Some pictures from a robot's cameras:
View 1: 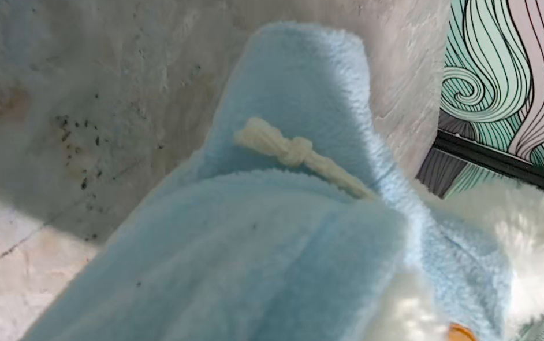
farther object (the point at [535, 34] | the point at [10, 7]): The point at [535, 34]
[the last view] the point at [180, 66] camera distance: 182 mm
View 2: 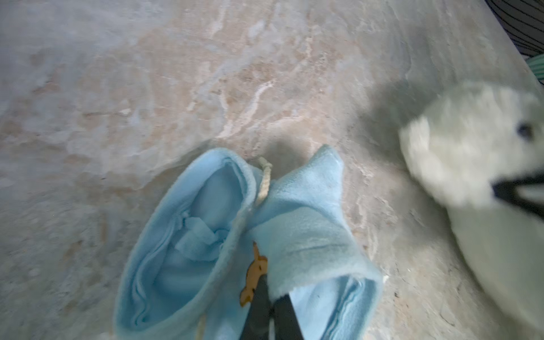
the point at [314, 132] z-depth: 211 mm
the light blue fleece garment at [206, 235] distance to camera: 147 mm
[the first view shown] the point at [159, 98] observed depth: 180 mm
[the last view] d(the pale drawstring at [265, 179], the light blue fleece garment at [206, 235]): 61 mm
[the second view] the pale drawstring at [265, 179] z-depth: 143 mm
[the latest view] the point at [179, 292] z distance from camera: 137 mm
